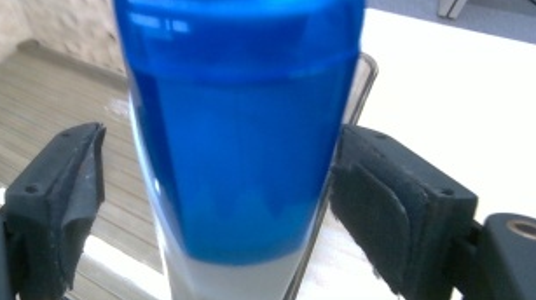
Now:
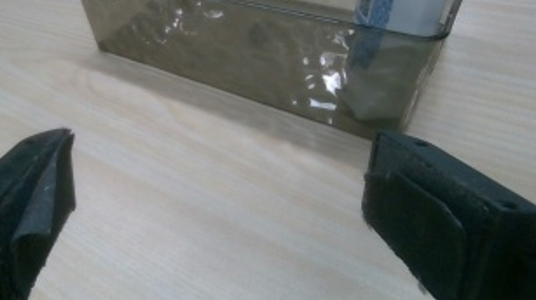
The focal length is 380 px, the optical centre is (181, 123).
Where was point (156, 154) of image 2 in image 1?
out of view
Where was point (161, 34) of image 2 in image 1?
out of view
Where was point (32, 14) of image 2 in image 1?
out of view
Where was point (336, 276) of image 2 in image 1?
out of view
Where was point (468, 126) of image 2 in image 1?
out of view
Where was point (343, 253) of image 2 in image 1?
out of view
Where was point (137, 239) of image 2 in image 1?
out of view
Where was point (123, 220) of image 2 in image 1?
out of view
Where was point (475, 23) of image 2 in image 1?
hidden
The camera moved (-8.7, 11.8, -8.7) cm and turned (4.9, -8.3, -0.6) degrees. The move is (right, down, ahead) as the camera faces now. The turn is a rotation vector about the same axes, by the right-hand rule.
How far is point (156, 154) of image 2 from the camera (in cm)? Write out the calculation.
In image 1: out of view, so can't triangulate
Depth ~ 24.7 cm
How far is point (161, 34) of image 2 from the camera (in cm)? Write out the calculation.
In image 1: out of view, so can't triangulate
Depth ~ 27.6 cm
